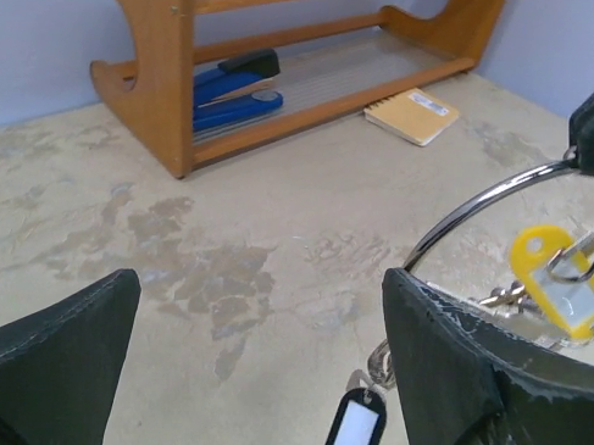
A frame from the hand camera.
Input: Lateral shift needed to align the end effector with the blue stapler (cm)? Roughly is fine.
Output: From here, 6 centimetres left.
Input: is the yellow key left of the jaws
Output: no
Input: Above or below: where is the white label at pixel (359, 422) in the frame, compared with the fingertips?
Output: In the frame, the white label at pixel (359, 422) is below the fingertips.
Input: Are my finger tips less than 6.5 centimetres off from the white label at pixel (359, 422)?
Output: no
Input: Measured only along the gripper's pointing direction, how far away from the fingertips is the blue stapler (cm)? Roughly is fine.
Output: Looks like 33 centimetres.
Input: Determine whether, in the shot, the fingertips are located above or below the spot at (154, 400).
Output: The fingertips appear above the spot at (154, 400) in the shot.
